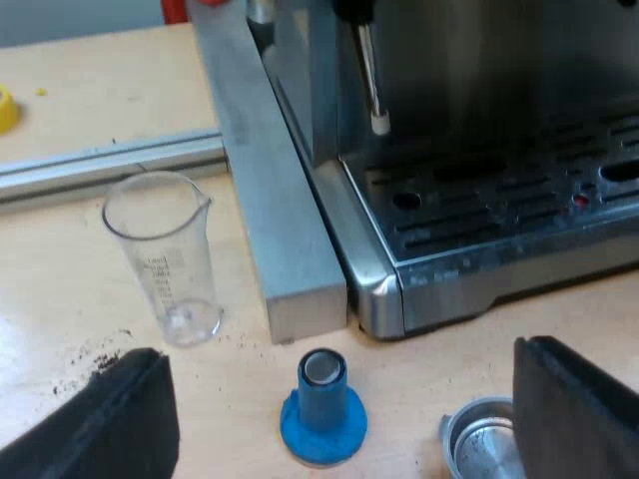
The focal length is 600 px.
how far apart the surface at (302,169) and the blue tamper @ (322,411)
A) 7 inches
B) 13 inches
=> A) 7 inches
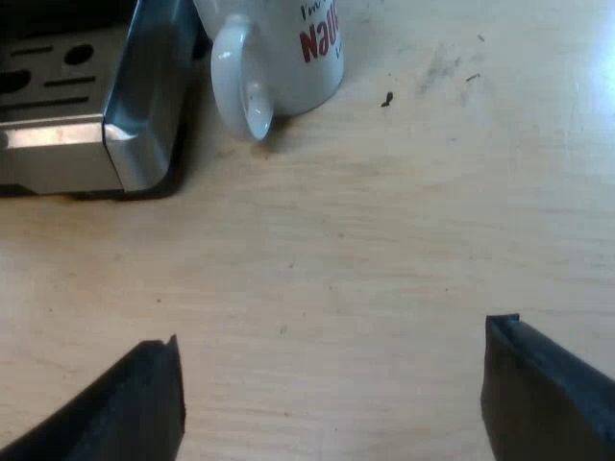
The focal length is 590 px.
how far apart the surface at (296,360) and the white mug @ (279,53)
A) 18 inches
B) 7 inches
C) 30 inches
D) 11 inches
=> B) 7 inches
